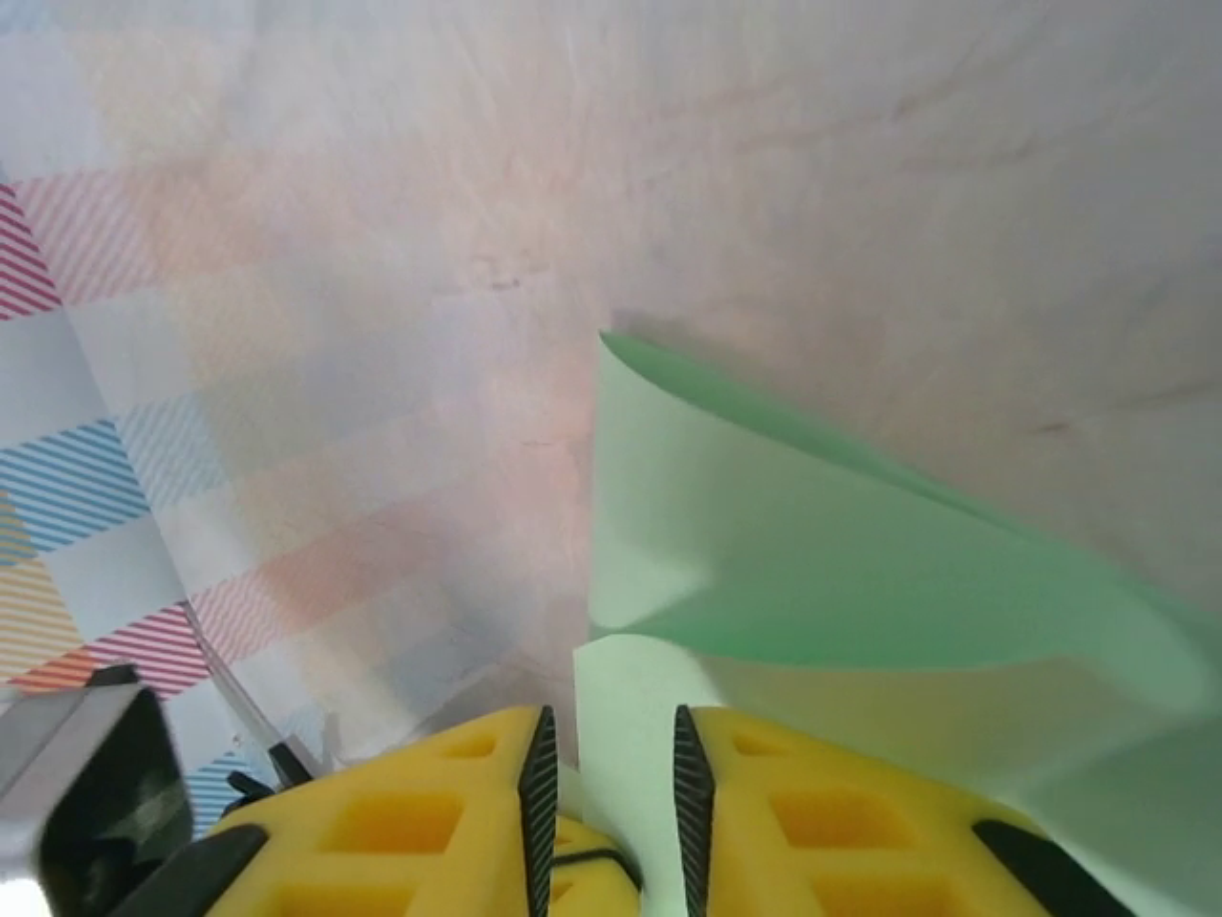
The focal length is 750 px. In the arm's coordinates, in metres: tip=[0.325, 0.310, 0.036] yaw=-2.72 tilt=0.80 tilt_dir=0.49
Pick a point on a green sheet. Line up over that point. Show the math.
Green sheet: at (787, 577)
Spot straight below the gripper: (740, 642)
Offset right in the picture ~ 0.005 m
Offset up in the picture ~ 0.014 m
Picture right, in the arm's axes = (cos(yaw), sin(yaw)) = (cos(-2.72), sin(-2.72)) = (-0.912, -0.409)
Picture up, in the arm's axes = (-sin(yaw), cos(yaw)) = (0.409, -0.912)
Move = offset right * picture right + offset up * picture up = 0.005 * (-0.912, -0.409) + 0.014 * (0.409, -0.912) = (0.001, -0.015) m
New position = tip + move = (0.325, 0.310) + (0.001, -0.015) = (0.326, 0.295) m
Length of the move = sqrt(0.001**2 + (-0.015)**2) = 0.015 m
Lined up before moving (within 0.02 m)? 0.015 < 0.02, so yes
